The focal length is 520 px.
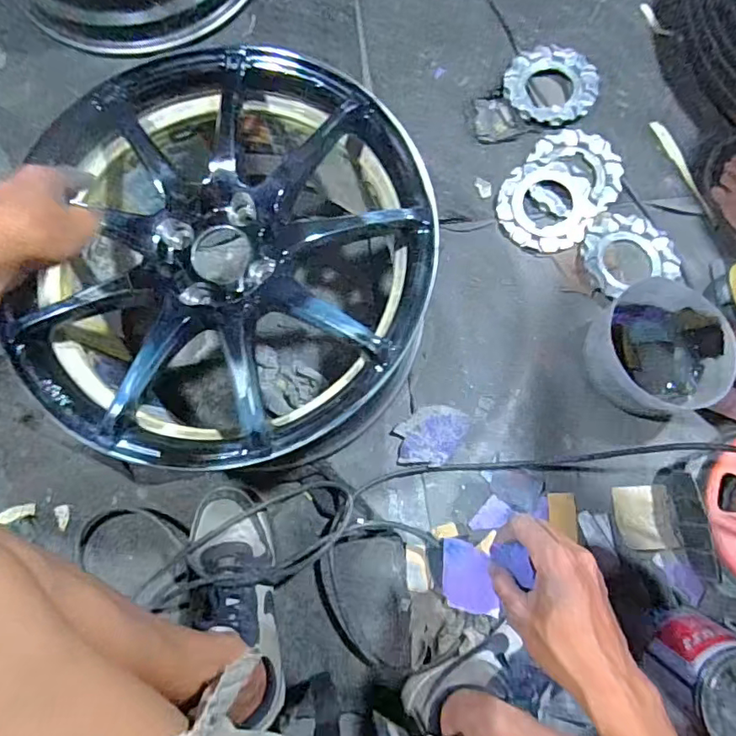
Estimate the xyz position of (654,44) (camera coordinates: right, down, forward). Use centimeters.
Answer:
(42.8, -48.3, 78.2)

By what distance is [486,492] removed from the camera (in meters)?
0.671

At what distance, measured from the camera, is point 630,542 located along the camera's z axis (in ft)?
2.203

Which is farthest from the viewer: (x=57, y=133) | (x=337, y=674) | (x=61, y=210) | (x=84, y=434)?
(x=337, y=674)

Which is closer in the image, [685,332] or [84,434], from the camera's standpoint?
[84,434]

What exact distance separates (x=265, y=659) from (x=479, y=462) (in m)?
0.337

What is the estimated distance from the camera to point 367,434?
67.0 cm

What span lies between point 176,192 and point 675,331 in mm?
613

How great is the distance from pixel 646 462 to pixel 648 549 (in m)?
0.108

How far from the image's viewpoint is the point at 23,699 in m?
0.298

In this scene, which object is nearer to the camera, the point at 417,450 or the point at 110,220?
the point at 110,220

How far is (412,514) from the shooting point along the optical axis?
2.193 ft

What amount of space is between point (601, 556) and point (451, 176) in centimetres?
54.6

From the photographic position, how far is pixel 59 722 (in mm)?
313

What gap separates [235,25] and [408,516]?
769 millimetres

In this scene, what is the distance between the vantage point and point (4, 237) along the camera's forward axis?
322 millimetres

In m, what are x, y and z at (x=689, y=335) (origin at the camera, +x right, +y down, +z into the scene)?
(0.408, -0.041, 0.664)

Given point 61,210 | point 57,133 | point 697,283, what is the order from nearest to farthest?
point 61,210, point 57,133, point 697,283

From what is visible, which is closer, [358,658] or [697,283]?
[358,658]

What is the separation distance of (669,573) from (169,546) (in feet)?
2.007

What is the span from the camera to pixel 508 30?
78.7 centimetres

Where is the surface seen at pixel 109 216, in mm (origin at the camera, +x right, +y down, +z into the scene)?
(-249, -146, 504)

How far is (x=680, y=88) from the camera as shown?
772mm
